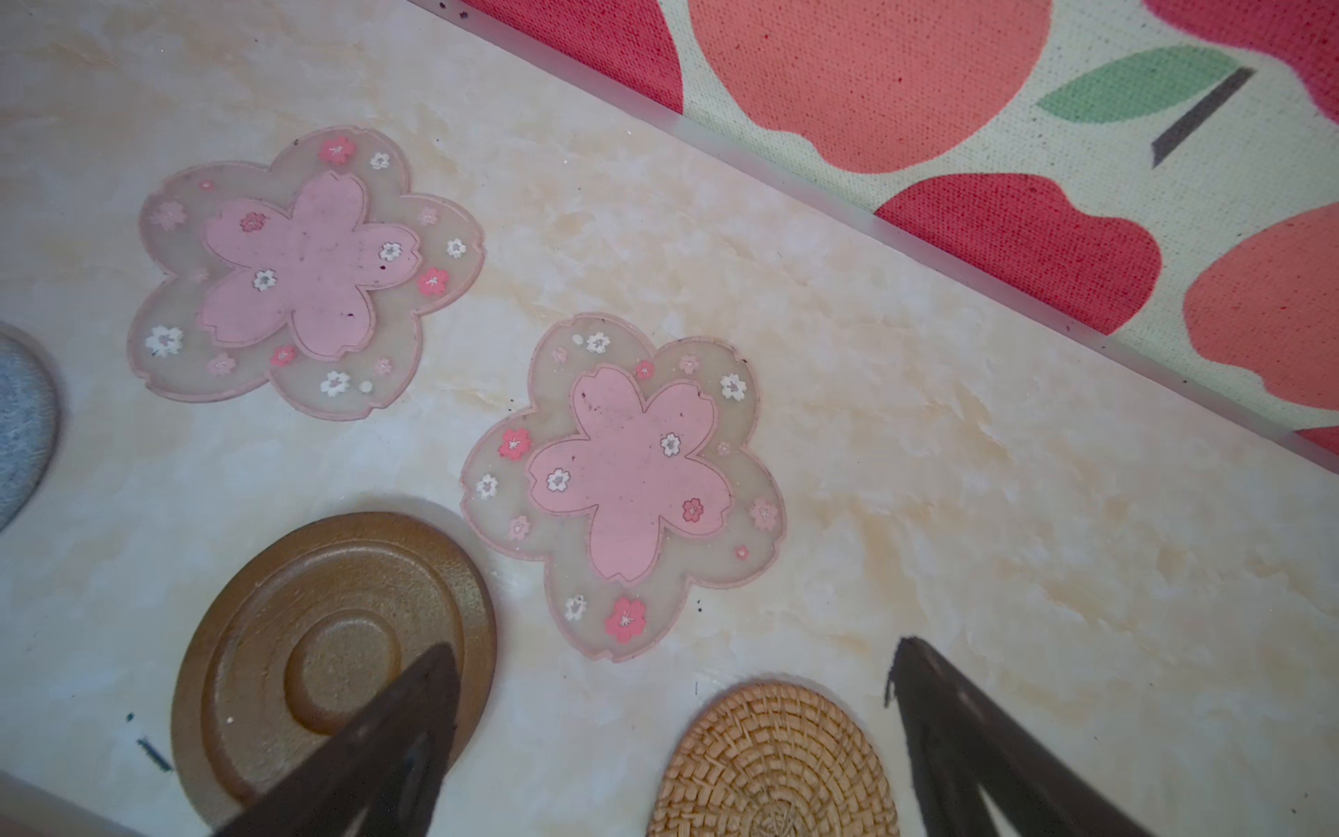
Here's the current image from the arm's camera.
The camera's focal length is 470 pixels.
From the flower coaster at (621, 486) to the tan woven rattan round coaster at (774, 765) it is 13.1 centimetres.
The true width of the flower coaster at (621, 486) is 14.2 centimetres.
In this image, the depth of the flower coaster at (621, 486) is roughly 22.8 centimetres.
